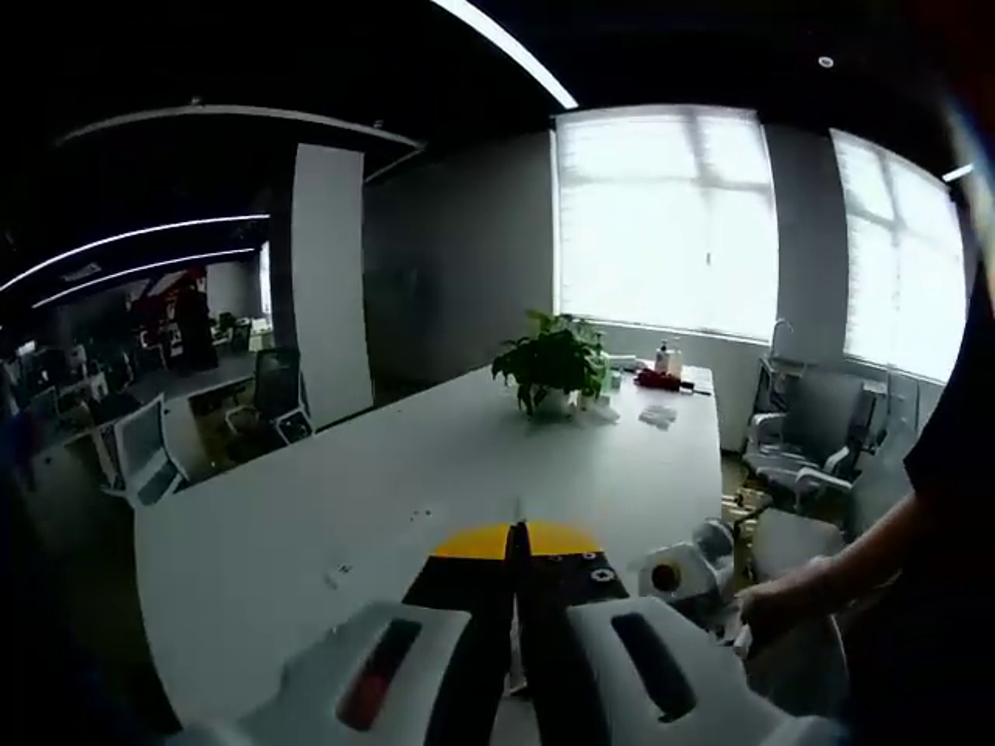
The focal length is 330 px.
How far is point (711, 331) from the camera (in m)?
2.051
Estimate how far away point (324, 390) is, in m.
2.656
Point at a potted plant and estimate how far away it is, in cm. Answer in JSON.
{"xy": [557, 361], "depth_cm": 103.4}
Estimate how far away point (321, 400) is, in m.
2.642
